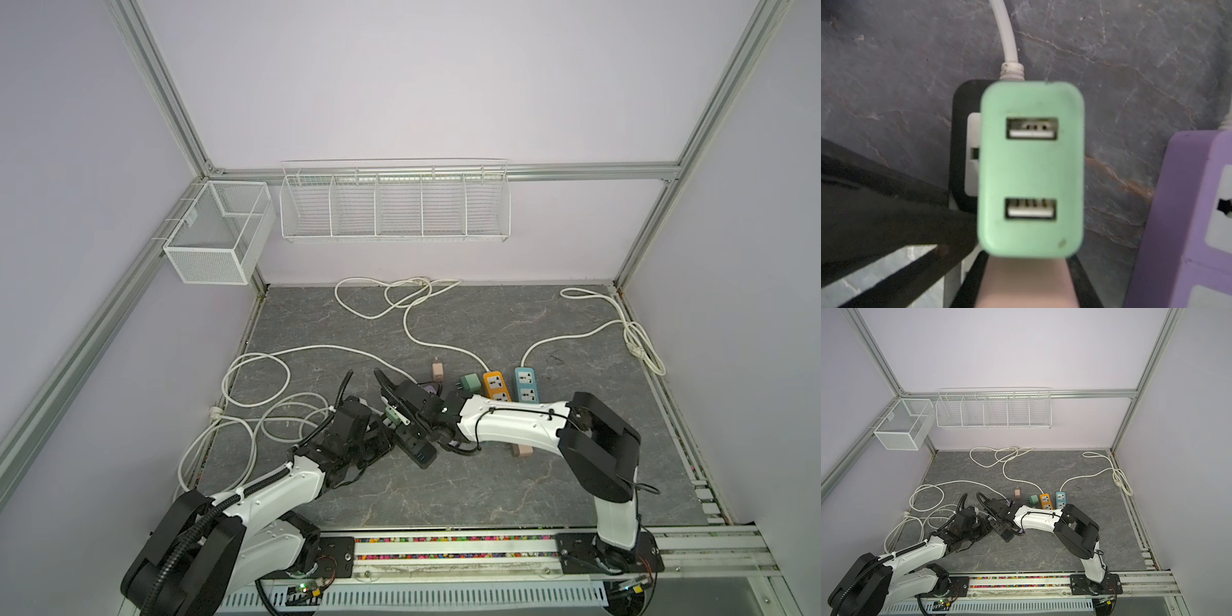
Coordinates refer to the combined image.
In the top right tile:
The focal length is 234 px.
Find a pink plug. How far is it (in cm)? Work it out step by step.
Pixel: (1027, 306)
Edges: (976, 301), (1078, 301)
Size in pixels = 1078 - 976 = 102 px
Real size ≈ 2.5 cm
Distance from the camera = focal length * real size / size in pixels = 234 * 2.5 / 102 = 5.7 cm
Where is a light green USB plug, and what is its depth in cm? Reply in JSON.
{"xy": [1031, 169], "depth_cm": 5.6}
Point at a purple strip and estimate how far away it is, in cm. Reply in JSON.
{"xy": [1227, 237], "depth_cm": 9.9}
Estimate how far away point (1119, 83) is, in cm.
13.3
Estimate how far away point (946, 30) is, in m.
0.136
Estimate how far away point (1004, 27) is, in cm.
12.2
